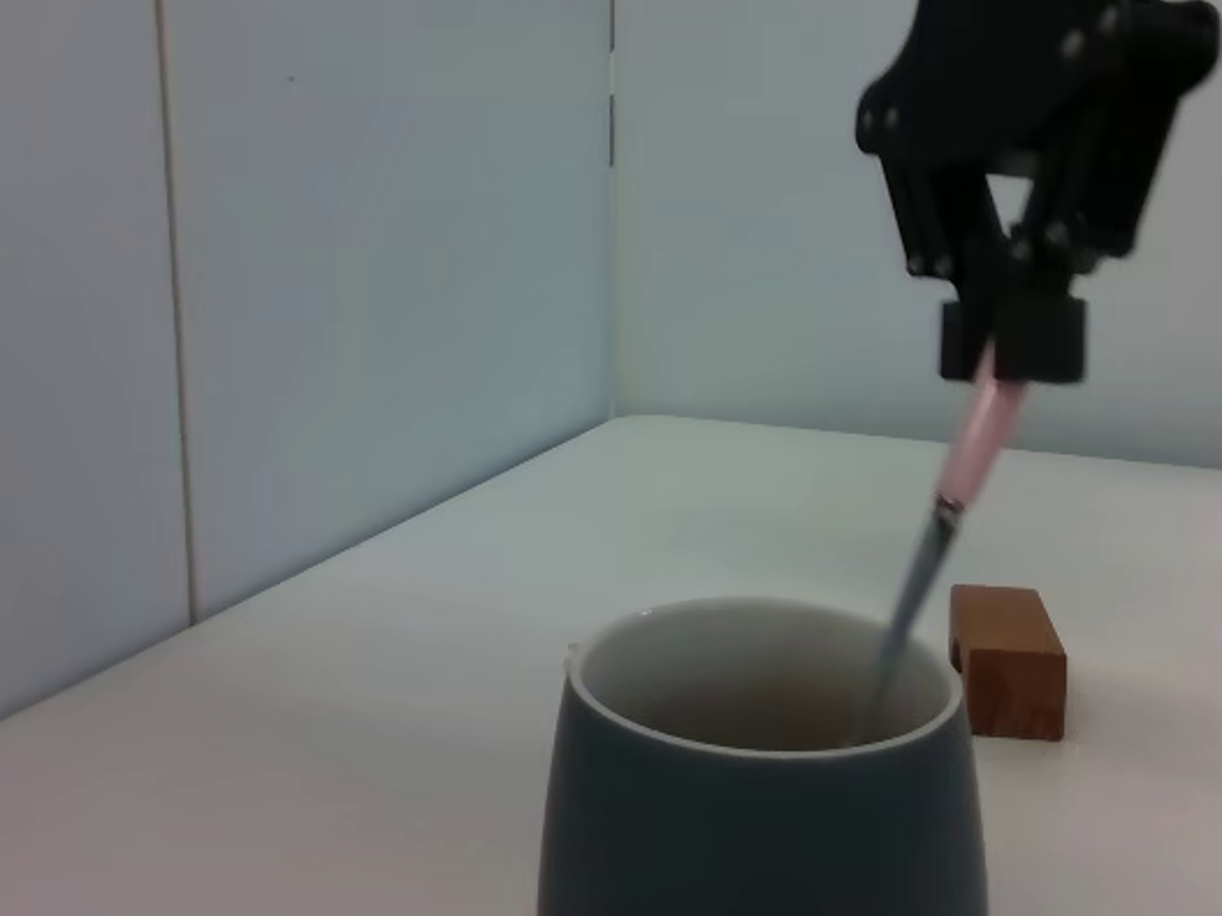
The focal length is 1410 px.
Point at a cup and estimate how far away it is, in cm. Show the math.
Location: (764, 808)
Edge pixels: (553, 757), (972, 757)
Size in pixels = 972 − 553 = 419 px
Actual size ≈ 7.7 cm
Depth = focal length × actual size ÷ size in pixels = 1410 × 7.7 ÷ 419 = 25.9 cm
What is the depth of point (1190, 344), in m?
0.763
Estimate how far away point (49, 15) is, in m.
0.460
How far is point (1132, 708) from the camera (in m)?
0.462
